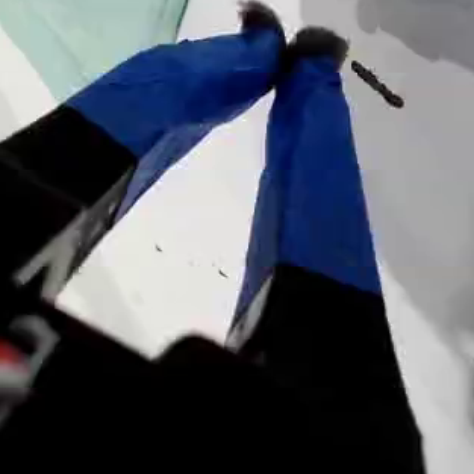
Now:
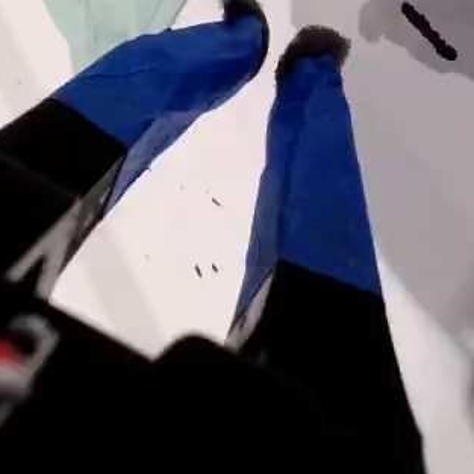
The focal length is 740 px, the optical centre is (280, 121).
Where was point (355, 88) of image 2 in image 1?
hidden
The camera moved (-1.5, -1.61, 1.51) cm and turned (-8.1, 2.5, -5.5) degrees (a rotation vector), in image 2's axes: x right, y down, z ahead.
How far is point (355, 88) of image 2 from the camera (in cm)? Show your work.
Match in image 1: hidden, so can't triangulate
Depth ≈ 20.5 cm
